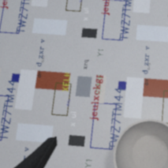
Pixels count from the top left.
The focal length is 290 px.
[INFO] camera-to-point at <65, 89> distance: 19in
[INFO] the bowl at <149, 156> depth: 17in
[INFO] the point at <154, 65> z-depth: 18in
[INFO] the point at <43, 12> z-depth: 20in
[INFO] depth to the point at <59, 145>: 18in
